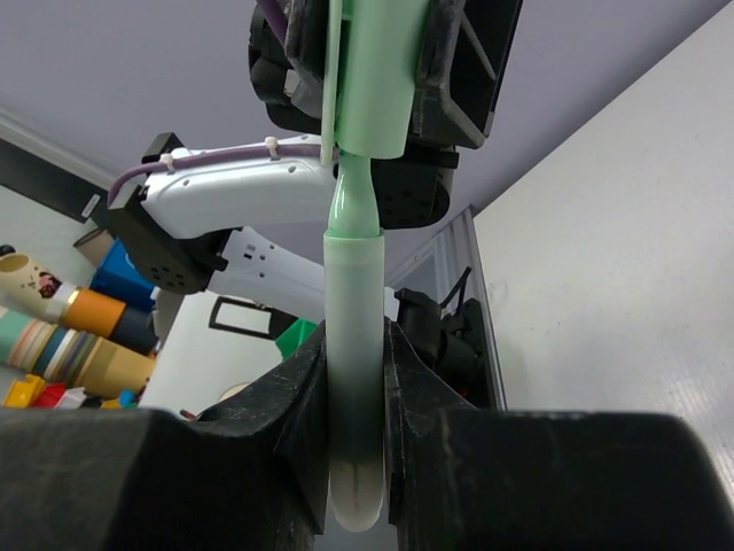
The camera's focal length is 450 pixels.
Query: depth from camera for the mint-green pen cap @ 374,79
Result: Looks like 86 mm.
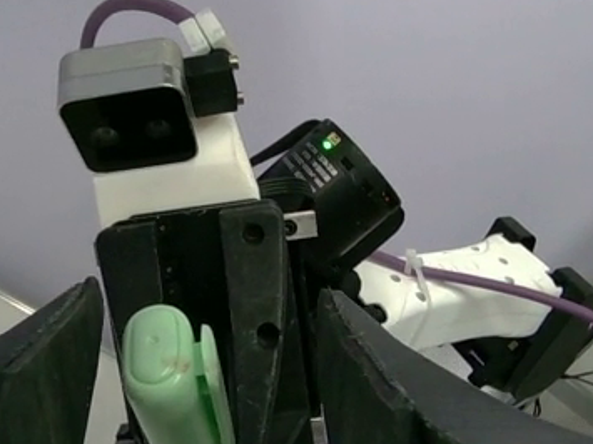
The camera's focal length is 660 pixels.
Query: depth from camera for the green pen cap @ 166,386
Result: Looks like 124 mm.
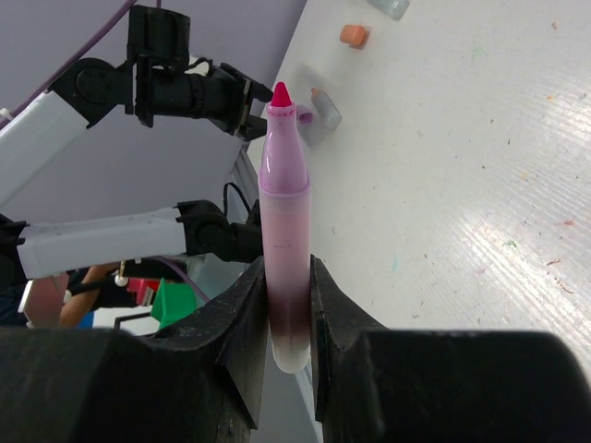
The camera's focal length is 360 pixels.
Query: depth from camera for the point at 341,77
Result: Looks like 507 mm.
